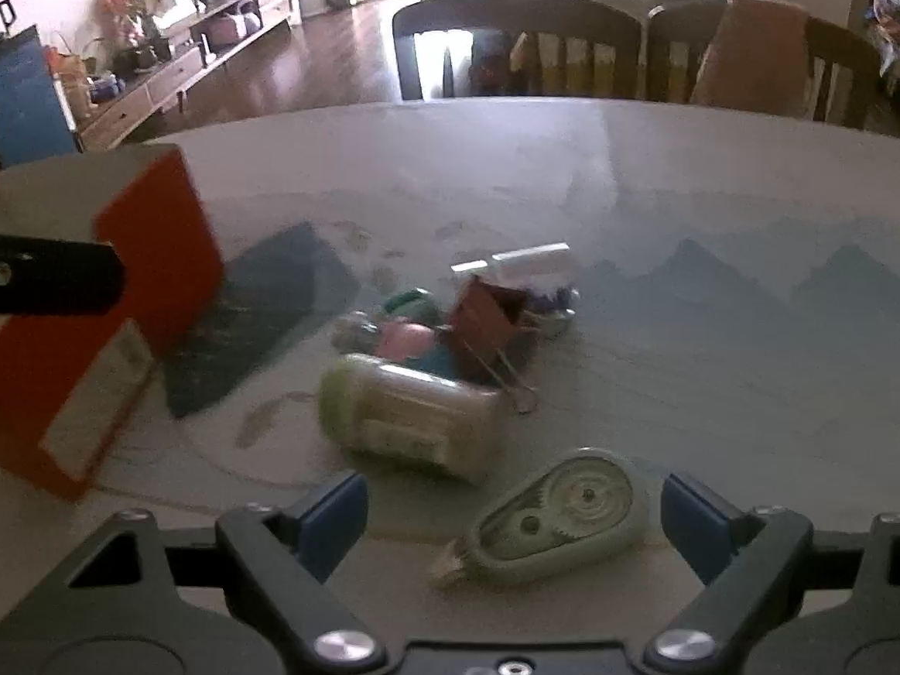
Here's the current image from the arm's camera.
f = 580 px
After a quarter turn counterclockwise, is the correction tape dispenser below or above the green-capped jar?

above

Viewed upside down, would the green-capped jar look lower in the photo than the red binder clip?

no

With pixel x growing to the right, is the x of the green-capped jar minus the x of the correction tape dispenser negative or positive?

negative

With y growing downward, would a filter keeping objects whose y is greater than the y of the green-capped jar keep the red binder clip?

no

